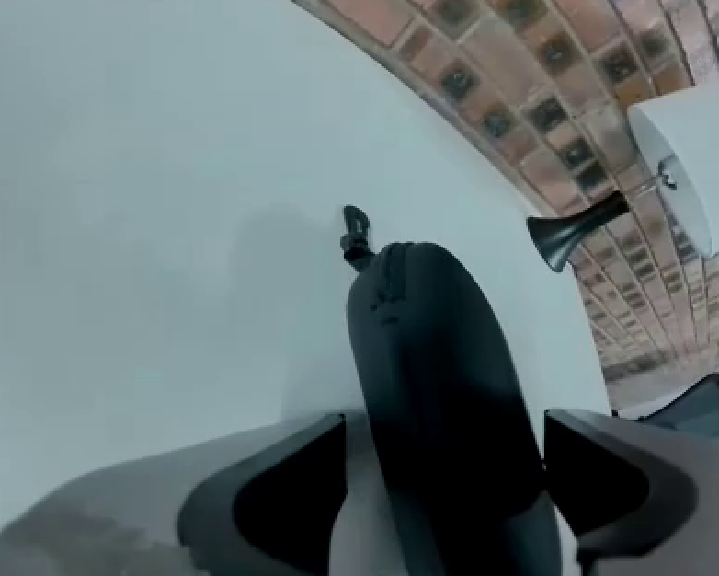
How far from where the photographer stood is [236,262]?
0.396ft

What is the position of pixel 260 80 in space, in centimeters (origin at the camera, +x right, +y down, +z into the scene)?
(-7.8, -14.3, 17.2)

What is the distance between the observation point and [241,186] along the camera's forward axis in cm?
13.6

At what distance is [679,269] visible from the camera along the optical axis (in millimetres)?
396

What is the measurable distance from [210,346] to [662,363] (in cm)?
173.5

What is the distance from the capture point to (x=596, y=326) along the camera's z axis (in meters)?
0.67

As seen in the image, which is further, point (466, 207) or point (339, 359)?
point (466, 207)

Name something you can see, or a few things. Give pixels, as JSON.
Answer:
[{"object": "glasses case", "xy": [447, 459]}]

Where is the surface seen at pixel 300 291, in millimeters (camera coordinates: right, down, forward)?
(-27, 2, 130)

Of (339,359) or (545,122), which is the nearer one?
(339,359)

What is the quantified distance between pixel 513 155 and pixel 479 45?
16.7cm

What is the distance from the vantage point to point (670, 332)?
617 millimetres

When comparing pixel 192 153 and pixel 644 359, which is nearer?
pixel 192 153

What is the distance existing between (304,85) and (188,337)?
0.20 metres

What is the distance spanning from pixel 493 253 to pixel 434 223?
0.08 metres

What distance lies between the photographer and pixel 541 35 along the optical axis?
0.668 ft

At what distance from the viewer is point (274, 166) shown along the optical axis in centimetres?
15.2

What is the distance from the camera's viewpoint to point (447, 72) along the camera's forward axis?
27.9 centimetres
